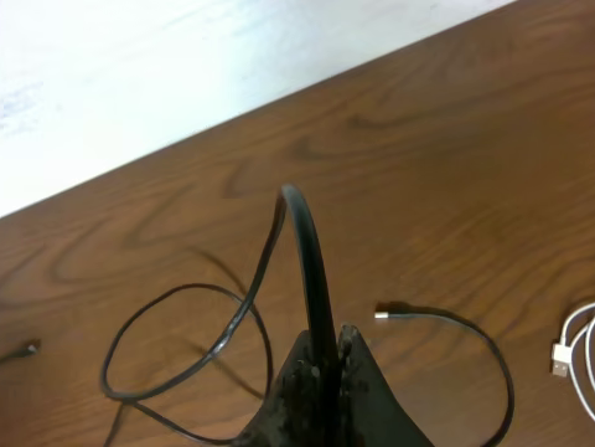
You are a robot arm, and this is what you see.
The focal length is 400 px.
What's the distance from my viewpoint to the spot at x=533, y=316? 36.9 cm
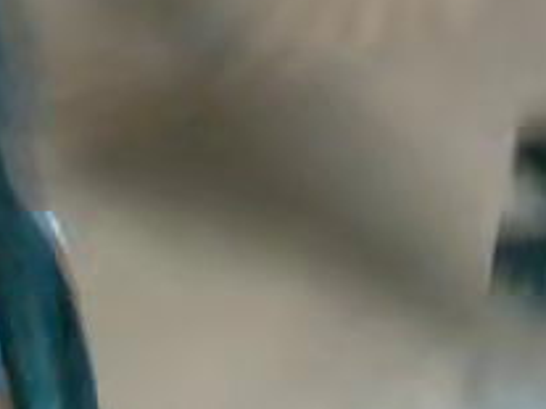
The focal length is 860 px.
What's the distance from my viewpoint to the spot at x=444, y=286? 49.1 cm
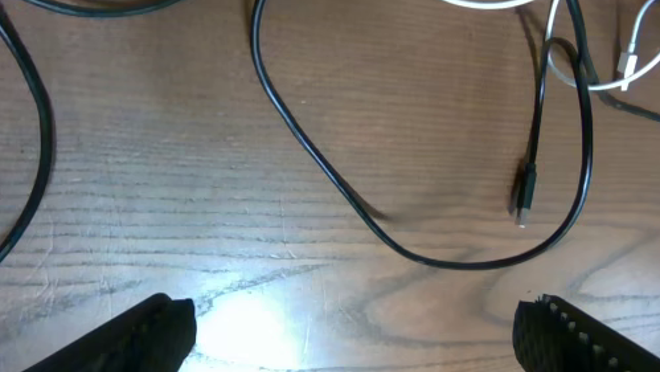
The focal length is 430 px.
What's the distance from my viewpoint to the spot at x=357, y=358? 29.5 cm
